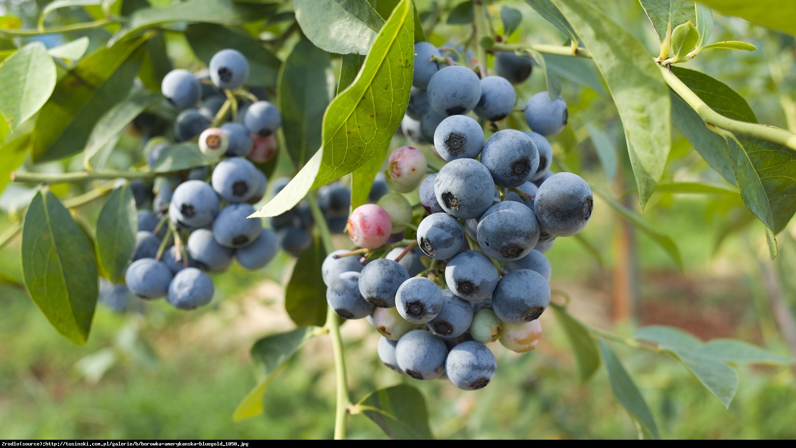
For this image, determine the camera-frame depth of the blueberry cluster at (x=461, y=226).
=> 17.2 centimeters
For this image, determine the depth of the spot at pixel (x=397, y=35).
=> 15.2 centimeters
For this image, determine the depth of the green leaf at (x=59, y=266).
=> 22.4 centimeters
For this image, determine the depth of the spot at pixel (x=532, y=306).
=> 17.1 centimeters
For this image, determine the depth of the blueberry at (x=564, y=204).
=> 15.7 centimeters
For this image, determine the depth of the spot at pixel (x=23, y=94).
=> 20.6 centimeters
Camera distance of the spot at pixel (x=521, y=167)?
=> 16.6 centimeters
